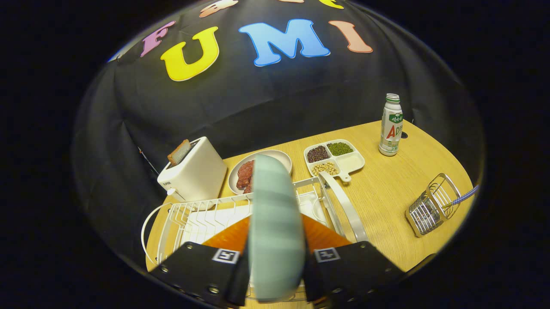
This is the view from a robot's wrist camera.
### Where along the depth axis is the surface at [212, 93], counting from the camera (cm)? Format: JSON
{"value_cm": 47.2}

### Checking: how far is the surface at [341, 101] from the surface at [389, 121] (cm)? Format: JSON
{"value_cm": 35.5}

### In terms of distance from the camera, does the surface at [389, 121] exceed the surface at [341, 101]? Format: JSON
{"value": false}

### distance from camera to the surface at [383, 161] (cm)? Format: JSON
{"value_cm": 30.7}

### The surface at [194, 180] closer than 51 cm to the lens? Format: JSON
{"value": true}

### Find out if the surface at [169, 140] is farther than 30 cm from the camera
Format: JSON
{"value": true}

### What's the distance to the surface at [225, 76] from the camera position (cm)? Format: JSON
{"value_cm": 43.9}

